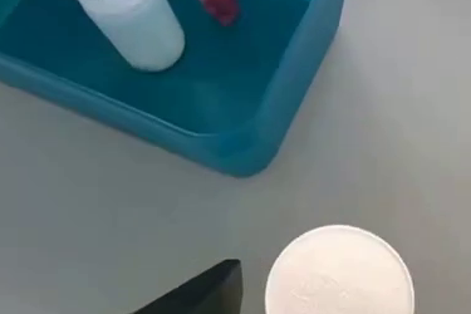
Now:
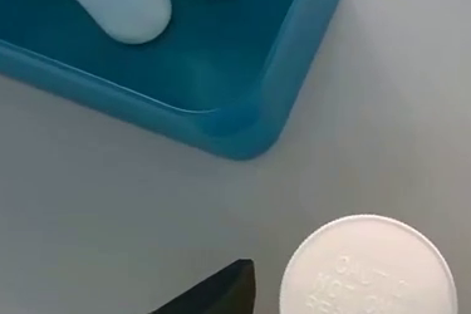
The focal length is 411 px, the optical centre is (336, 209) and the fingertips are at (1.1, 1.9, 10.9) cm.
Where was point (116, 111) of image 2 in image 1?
[131, 130]
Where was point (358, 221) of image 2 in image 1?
[333, 231]
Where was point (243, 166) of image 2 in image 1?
[241, 183]
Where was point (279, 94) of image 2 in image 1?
[275, 122]
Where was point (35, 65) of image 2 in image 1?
[59, 88]
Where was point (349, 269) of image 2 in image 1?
[325, 271]
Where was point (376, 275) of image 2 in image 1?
[347, 276]
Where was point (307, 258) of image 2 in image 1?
[289, 261]
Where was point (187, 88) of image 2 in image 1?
[196, 113]
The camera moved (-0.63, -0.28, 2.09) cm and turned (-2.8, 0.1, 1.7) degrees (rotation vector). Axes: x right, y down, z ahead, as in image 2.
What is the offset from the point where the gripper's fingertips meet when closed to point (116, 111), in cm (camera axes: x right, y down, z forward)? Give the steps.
Match in image 1: (131, 130)
Lens distortion: small, but the parallax is too slight for a reliable depth
Estimated depth ≈ 16.4 cm
Right of the camera = (x − centre x) × depth ÷ focal length = (116 − 336) × 16.4 ÷ 411 = -8.8 cm
Down from the camera = (y − centre y) × depth ÷ focal length = (111 − 209) × 16.4 ÷ 411 = -3.9 cm
From the fingertips = (right, down, depth) − fingertips = (-8.8, -3.9, 16.4) − (1.1, 1.9, 10.9) = (-9.9, -5.8, 5.5) cm
Between the fingers? no
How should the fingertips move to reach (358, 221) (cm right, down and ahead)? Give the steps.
Match in image 1: (333, 231)
Lens distortion: small
With the camera's turn undone = (333, 231) rotated by (2.8, -0.1, -1.7) degrees = (333, 211)
Shift in x = 333 − 358 = -25 px
Pixels from centre = 333 − 336 = -3 px
Depth = (focal length × move right − pixels from centre × move ahead) ÷ shift = (411 × (-0.63) − (-3) × 2.09) ÷ (-25) = (-258.93 − (-6.27)) ÷ (-25) = -252.66 ÷ (-25) = 10.1 cm
Right of the camera = (x − centre x) × depth ÷ focal length = (358 − 336) × 10.1 ÷ 411 = 0.5 cm
Down from the camera = (y − centre y) × depth ÷ focal length = (221 − 209) × 10.1 ÷ 411 = 0.3 cm
From the fingertips = (right, down, depth) − fingertips = (0.5, 0.3, 10.1) − (1.1, 1.9, 10.9) = (-0.6, -1.6, -0.8) cm
Between the fingers? maybe
